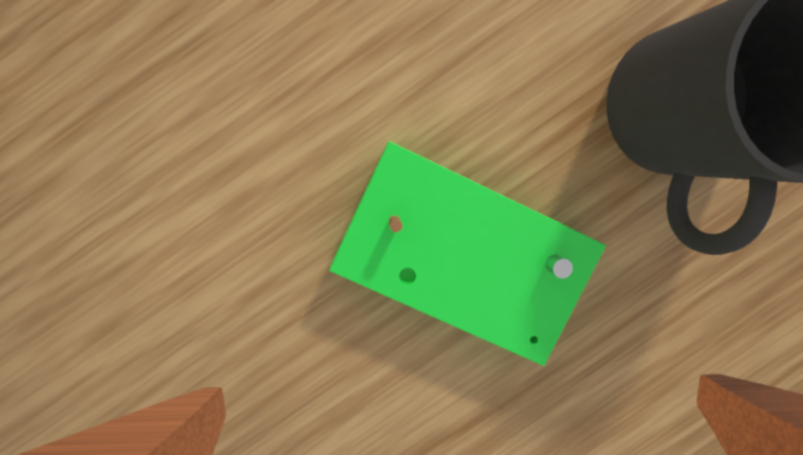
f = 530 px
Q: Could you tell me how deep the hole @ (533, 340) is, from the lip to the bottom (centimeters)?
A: 0.6
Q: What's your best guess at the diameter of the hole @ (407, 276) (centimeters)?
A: 0.9
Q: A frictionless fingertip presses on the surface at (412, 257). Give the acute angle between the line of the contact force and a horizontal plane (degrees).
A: 90
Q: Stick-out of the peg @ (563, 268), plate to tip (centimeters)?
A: 1.2
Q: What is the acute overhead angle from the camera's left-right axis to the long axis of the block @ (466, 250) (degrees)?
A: 25
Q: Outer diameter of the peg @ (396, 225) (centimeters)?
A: 0.6
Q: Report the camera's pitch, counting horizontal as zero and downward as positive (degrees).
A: 82
